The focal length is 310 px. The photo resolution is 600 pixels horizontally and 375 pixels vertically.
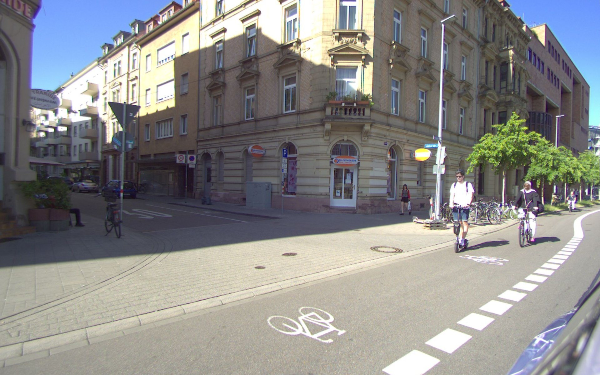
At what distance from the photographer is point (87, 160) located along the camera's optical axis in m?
37.1

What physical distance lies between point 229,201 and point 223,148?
361cm

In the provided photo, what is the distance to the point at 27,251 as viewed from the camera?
20.7 ft

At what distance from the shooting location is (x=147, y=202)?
2115cm

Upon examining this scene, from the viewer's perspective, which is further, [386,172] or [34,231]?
[386,172]

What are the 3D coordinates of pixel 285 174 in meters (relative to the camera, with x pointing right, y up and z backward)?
(-0.63, 0.56, -18.50)

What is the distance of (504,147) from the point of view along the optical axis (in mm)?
18549

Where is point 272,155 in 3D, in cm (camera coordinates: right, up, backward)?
(-138, 162, -1836)

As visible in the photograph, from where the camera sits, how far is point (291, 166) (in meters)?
18.0

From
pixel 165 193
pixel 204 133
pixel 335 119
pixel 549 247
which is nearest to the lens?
pixel 549 247

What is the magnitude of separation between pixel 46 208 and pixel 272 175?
11.2m

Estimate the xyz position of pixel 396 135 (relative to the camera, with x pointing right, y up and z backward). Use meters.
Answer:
(5.64, 2.62, -17.36)

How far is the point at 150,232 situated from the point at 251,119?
11.3m

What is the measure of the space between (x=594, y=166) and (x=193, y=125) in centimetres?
4666

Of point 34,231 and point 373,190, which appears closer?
point 34,231

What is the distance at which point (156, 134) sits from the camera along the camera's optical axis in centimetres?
2860

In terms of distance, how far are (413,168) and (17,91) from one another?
17899 mm

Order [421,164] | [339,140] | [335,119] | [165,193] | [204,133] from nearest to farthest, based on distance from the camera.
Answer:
[335,119] → [339,140] → [421,164] → [204,133] → [165,193]

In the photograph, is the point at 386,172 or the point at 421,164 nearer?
the point at 386,172

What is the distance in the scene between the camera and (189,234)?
9.20 meters

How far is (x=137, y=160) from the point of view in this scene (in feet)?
90.9

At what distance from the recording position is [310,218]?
1367 cm

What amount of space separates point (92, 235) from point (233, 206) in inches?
422
